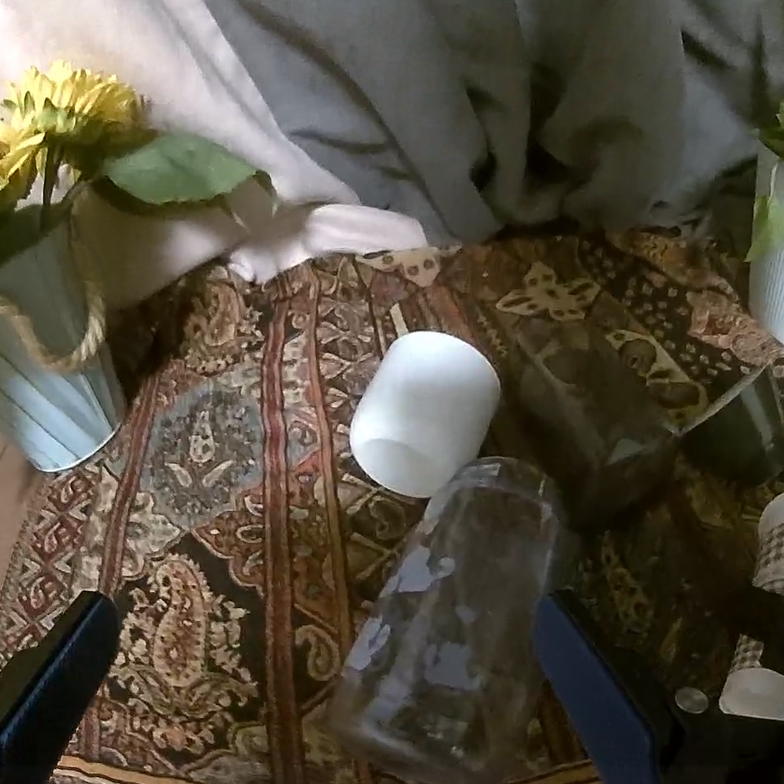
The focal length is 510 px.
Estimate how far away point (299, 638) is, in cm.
22.7
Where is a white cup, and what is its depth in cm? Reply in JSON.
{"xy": [424, 410], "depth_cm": 23.5}
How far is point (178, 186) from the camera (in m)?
0.27
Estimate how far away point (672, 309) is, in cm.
32.9
